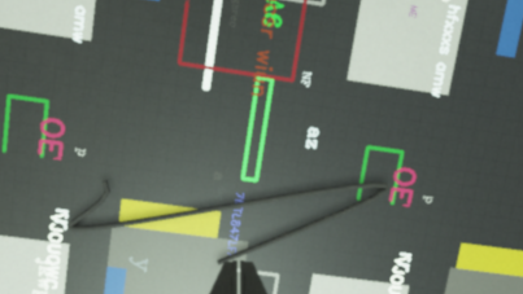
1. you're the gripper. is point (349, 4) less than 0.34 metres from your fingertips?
yes
